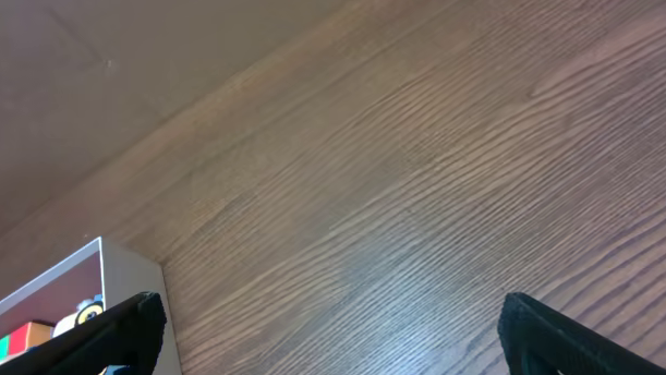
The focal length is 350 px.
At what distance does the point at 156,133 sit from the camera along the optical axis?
0.60m

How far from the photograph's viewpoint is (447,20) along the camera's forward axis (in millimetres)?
498

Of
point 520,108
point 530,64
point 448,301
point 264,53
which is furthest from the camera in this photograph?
point 264,53

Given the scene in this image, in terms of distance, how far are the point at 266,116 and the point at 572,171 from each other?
15.13 inches

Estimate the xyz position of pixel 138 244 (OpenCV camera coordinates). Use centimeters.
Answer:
(-26.2, 7.7, 47.1)

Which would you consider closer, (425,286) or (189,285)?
(425,286)

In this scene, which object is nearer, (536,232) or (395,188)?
(536,232)

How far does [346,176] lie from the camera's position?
1.363 feet

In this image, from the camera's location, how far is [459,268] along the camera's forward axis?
319 mm

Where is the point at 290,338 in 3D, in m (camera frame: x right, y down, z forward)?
(-0.041, 0.144, 0.337)

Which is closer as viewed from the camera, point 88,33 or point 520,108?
point 520,108

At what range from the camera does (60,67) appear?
0.48 m

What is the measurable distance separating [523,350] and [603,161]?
322mm

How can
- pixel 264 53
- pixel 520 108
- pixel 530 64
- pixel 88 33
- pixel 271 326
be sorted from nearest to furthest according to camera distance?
pixel 271 326
pixel 520 108
pixel 530 64
pixel 88 33
pixel 264 53

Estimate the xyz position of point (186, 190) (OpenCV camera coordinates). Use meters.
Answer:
(-0.206, 0.004, 0.495)

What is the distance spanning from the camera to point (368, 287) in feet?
1.11

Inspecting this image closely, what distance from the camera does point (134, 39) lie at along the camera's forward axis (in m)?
0.51

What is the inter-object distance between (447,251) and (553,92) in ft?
0.70

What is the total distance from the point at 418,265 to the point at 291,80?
352mm

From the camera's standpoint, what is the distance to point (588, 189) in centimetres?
31.8

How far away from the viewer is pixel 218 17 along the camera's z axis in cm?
53.8

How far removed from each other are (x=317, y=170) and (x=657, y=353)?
334 mm
